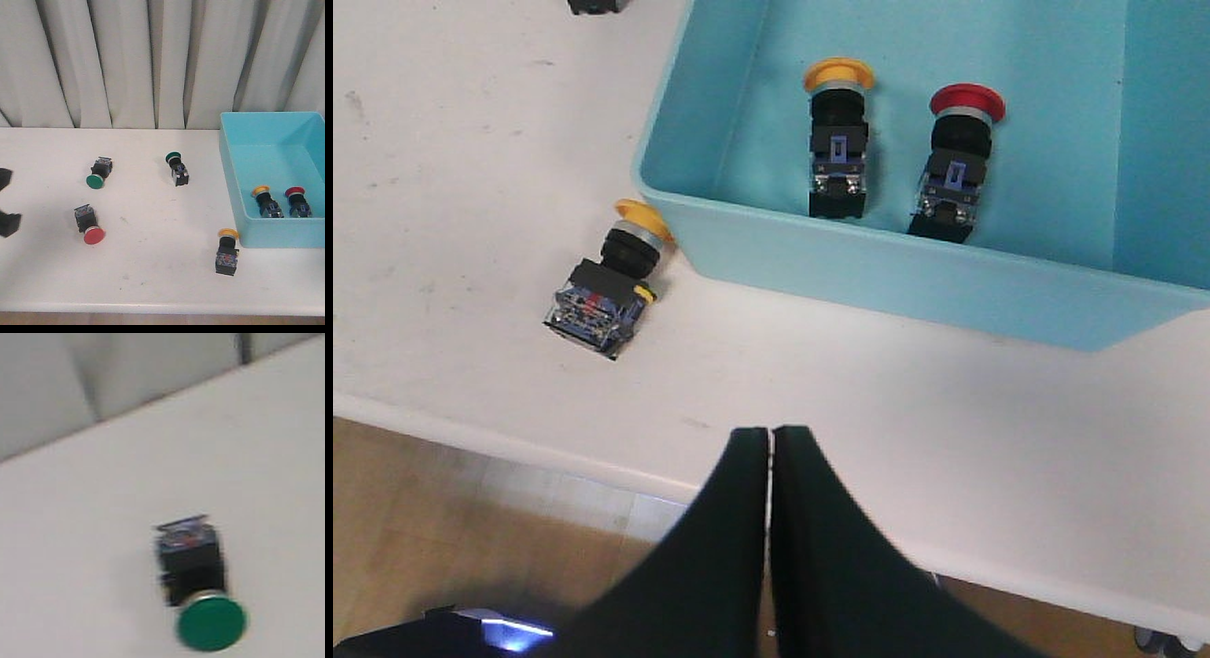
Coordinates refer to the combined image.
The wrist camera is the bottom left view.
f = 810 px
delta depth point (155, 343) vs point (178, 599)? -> 13 centimetres.
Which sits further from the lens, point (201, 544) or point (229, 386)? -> Point (229, 386).
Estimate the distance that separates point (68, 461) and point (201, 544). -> 17 centimetres.
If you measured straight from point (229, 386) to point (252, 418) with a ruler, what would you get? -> 4 centimetres.
